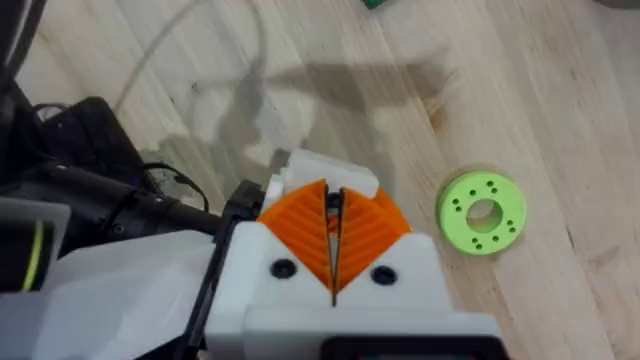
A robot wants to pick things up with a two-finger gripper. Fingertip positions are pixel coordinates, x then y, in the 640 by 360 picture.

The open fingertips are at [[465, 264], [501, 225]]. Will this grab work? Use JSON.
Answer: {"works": false, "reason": "finger_hits_object"}

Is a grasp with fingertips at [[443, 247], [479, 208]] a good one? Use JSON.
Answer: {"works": true}

